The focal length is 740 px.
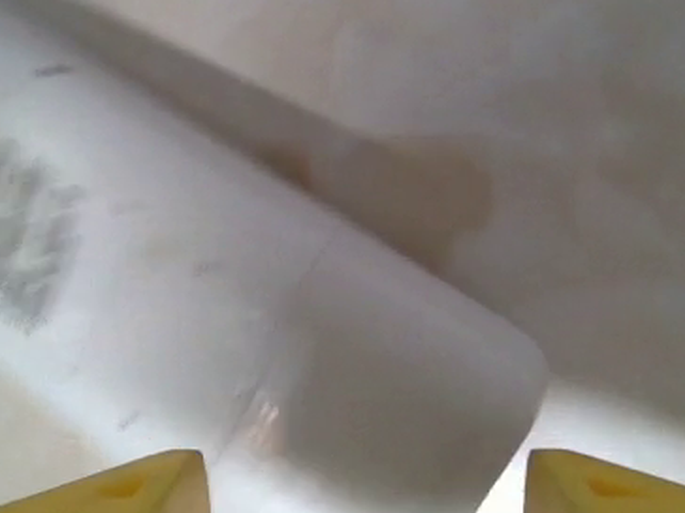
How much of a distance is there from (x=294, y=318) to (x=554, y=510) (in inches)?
1.64

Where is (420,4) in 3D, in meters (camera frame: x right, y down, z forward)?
(0.012, -0.039, 0.112)

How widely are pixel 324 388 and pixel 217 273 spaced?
0.88 inches

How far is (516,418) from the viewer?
0.11 metres

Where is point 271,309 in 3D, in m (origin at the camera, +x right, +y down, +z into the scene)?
(-0.010, 0.007, 0.104)

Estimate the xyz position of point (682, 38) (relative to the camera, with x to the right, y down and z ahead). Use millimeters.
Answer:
(48, -31, 102)

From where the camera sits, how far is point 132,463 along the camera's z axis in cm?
8.8

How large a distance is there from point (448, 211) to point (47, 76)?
6.9cm

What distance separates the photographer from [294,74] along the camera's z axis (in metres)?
0.12

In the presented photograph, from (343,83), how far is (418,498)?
6.4 centimetres

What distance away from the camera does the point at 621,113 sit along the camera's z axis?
10.6cm

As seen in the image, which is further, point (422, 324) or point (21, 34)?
point (21, 34)

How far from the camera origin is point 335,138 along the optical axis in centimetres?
12.1

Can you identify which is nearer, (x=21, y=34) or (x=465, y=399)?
(x=465, y=399)

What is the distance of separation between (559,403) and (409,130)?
0.162 feet

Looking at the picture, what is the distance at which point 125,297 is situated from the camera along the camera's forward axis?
114 millimetres

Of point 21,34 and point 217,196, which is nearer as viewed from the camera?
point 217,196

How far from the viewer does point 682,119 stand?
0.341 feet

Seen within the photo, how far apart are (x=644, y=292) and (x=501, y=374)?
2.6 cm

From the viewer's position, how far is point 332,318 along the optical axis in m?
0.10

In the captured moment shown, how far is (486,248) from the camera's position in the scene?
11.7 centimetres
